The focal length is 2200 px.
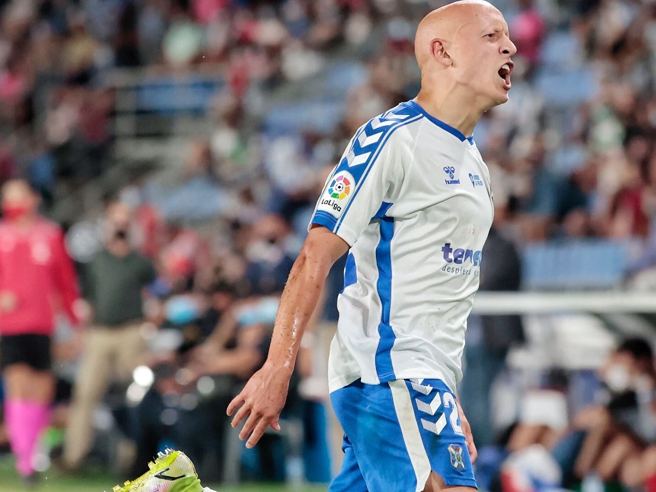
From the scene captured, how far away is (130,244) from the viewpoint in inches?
848

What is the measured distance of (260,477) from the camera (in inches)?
759

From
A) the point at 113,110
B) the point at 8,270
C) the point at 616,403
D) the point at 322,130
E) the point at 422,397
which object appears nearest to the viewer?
the point at 422,397

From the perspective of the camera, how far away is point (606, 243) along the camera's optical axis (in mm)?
21094

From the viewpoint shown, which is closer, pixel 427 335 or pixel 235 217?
pixel 427 335

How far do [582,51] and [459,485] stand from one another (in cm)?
2076

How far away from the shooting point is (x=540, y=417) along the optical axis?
657 inches

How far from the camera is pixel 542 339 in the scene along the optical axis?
57.8ft

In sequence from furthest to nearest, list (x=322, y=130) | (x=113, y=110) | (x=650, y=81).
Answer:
1. (x=113, y=110)
2. (x=322, y=130)
3. (x=650, y=81)

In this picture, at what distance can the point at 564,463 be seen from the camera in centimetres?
1608

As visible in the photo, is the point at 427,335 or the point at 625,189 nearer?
the point at 427,335

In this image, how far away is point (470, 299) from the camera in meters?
7.62

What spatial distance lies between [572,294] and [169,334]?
14.4 feet

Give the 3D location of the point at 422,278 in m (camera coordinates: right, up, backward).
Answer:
(0.31, -0.11, -7.31)

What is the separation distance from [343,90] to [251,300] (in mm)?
12237

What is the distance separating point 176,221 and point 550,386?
14.3m

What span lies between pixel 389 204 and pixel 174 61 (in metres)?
28.0

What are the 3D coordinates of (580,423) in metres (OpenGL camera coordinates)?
(1.89, -1.33, -16.43)

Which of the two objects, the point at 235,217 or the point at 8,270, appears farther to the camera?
the point at 235,217

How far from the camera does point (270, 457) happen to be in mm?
19378

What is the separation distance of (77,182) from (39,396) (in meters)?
14.6

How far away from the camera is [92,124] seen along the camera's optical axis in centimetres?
3452

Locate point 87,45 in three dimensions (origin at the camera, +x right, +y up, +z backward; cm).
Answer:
(-398, 331, -3637)
